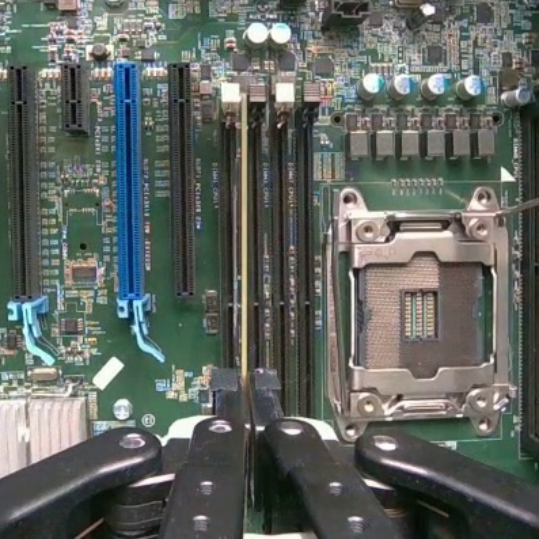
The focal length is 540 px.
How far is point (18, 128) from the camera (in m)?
0.21
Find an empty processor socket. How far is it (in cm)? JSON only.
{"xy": [421, 302], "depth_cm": 21.6}
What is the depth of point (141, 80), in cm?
21.3
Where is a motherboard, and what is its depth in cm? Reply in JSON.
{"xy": [76, 228], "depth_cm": 21.3}
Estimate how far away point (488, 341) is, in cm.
22.0
